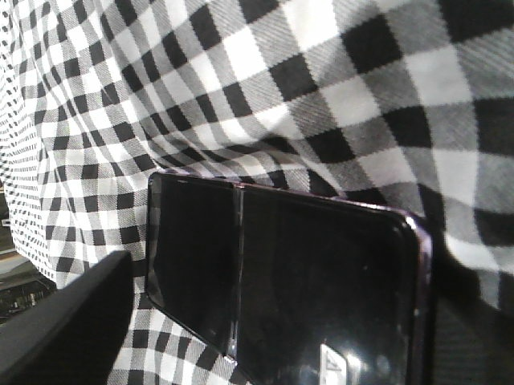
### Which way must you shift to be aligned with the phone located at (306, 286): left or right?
Right.

